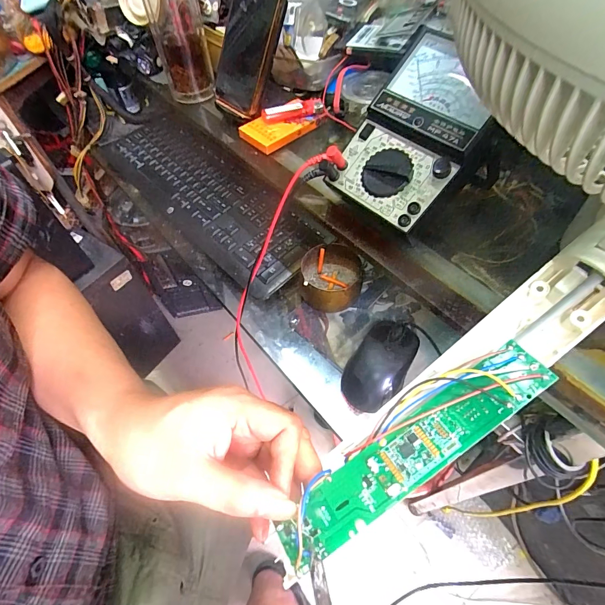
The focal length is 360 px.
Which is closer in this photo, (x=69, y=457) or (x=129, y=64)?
(x=69, y=457)

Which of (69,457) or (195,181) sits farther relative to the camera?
(195,181)

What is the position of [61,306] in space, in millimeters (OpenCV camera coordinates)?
(-216, 4, 325)

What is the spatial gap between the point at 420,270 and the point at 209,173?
0.41 metres

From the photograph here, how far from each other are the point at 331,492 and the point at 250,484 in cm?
5.2

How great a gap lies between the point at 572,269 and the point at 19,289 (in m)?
0.42

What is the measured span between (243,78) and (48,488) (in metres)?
1.20

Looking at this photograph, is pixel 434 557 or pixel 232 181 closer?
pixel 232 181

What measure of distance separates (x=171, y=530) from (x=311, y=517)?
284mm

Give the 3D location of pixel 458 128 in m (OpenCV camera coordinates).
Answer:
(0.131, -0.145, 0.303)

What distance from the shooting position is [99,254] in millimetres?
825

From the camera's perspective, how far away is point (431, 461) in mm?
214

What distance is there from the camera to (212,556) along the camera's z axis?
1.497ft

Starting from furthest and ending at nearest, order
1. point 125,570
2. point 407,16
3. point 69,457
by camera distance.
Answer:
point 407,16
point 125,570
point 69,457

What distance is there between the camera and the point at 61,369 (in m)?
0.28

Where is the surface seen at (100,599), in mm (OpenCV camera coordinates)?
(-199, 293, 358)

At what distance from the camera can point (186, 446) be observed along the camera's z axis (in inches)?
8.66

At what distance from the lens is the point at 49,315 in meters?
0.31

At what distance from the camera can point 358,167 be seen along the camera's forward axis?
351mm

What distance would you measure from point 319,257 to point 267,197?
0.480 feet

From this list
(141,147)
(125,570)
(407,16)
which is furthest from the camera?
(141,147)

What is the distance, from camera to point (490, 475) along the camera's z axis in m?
0.48

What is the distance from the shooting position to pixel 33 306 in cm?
30.9
